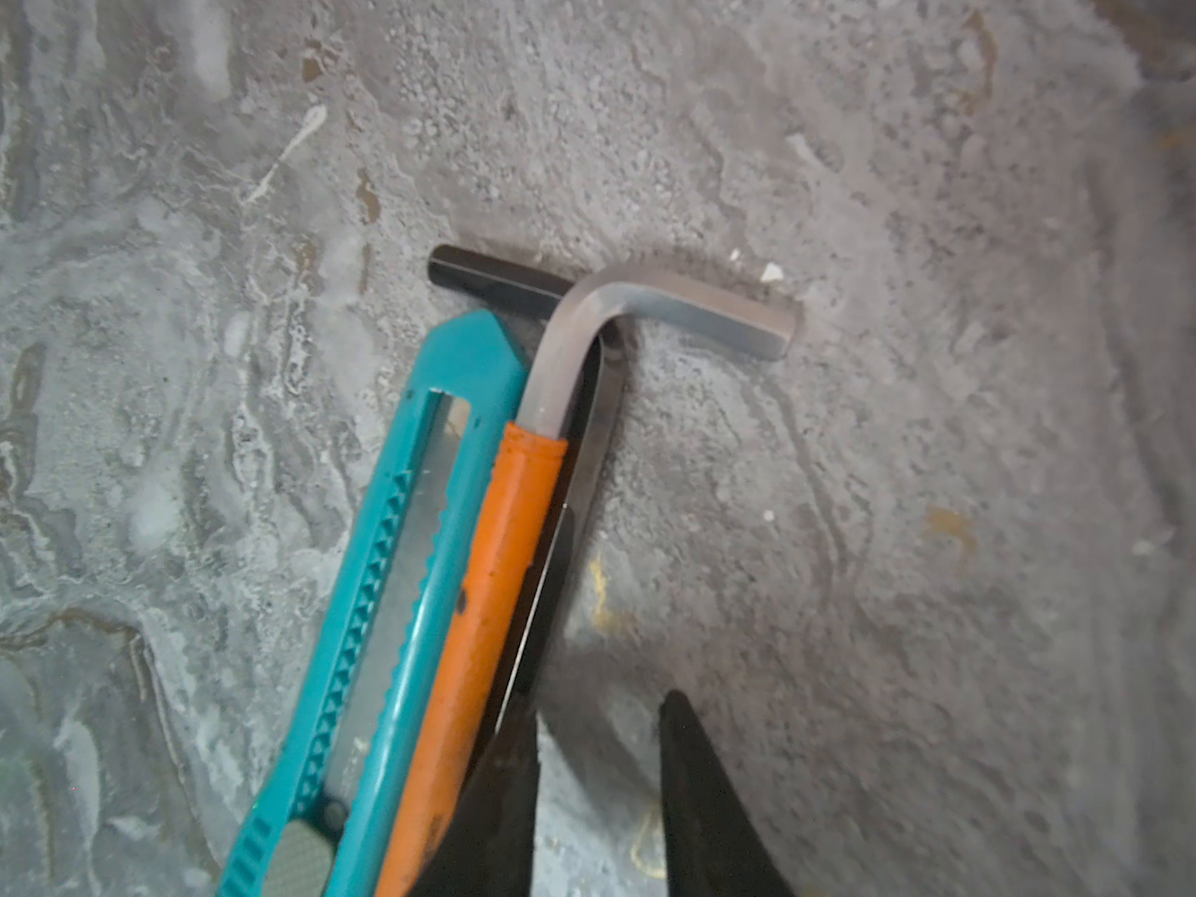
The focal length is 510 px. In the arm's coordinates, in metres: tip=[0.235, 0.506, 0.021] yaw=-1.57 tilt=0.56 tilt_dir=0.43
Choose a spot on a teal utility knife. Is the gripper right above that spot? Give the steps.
Teal utility knife: at (314, 835)
Where the gripper would land: (597, 704)
Gap right in the picture ≈ -0.055 m
Gap up in the picture ≈ -0.025 m
Picture right, in the arm's axes = (cos(yaw), sin(yaw)) = (cos(-1.57), sin(-1.57)) = (0.001, -1.000)
Picture up, in the arm's axes = (-sin(yaw), cos(yaw)) = (1.000, 0.001)
Move = gap right * picture right + gap up * picture up = -0.055 * (0.001, -1.000) + (-0.025) * (1.000, 0.001) = (-0.025, 0.055) m
New position = tip + move = (0.235, 0.506) + (-0.025, 0.055) = (0.210, 0.561) m
Length of the move = sqrt((-0.025)^2 + 0.055^2) = 0.060 m
Lined up (within 0.02 m)? 0.060 >= 0.02, so no
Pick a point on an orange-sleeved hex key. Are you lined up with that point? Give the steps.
Orange-sleeved hex key: at (753, 327)
Where the gripper would land: (597, 704)
Gap right in the picture ≈ 0.031 m
Gap up in the picture ≈ 0.069 m
Picture right, in the arm's axes = (cos(yaw), sin(yaw)) = (cos(-1.57), sin(-1.57)) = (0.001, -1.000)
Picture up, in the arm's axes = (-sin(yaw), cos(yaw)) = (1.000, 0.001)
Move = gap right * picture right + gap up * picture up = 0.031 * (0.001, -1.000) + 0.069 * (1.000, 0.001) = (0.069, -0.031) m
New position = tip + move = (0.235, 0.506) + (0.069, -0.031) = (0.304, 0.475) m
Length of the move = sqrt(0.069^2 + (-0.031)^2) = 0.076 m
Lined up (within 0.02 m)? 0.076 >= 0.02, so no
